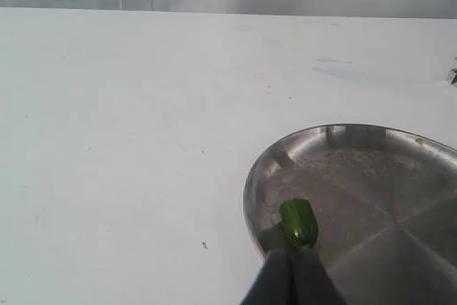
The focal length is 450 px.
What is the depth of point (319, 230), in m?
0.351
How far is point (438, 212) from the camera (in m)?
0.396
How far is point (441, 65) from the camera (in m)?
0.695
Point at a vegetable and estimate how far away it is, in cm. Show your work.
Position in the image: (299, 219)
Opposite edges: (283, 227), (315, 219)
Size in pixels = sqrt((315 - 283)^2 + (227 - 219)^2) = 33 px
Physical size: about 2.5 cm
Depth = focal length * physical size / size in pixels = 450 * 2.5 / 33 = 34.1 cm
